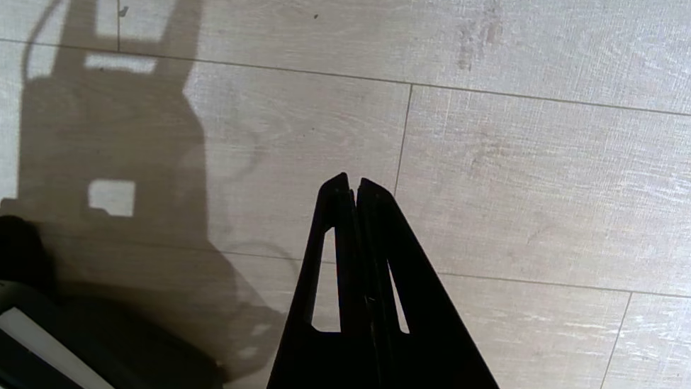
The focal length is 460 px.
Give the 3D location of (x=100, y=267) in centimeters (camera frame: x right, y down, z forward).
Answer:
(-27.5, 8.2, 48.7)

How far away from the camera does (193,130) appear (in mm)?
456

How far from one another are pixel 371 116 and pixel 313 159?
0.073 metres

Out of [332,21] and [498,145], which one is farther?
[498,145]

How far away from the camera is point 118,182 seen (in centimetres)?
46.4

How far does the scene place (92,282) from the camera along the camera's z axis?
49.1 centimetres

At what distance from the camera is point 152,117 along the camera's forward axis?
45.0 centimetres

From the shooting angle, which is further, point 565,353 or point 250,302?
point 565,353

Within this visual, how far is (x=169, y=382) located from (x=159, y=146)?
23.9cm

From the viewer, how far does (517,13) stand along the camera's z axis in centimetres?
44.3

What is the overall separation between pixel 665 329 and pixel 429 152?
360mm

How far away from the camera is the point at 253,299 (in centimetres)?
50.7

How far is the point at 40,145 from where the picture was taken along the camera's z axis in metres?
0.449

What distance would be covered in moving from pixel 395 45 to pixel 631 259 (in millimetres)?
352

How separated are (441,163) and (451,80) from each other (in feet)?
0.270

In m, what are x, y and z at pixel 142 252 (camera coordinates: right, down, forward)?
(-0.225, 0.064, 0.486)

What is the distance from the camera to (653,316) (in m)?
0.543

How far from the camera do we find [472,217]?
493 mm

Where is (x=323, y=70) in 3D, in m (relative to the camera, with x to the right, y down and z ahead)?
(-0.023, -0.121, 0.448)

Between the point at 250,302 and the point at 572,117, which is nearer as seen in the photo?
the point at 572,117

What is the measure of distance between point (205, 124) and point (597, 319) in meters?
0.490
